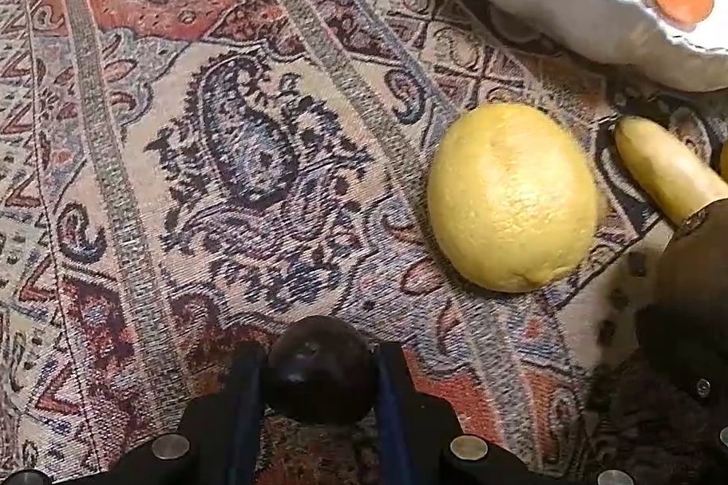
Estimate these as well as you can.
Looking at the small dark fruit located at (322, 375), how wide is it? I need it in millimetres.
25
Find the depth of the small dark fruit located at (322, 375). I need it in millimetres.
106
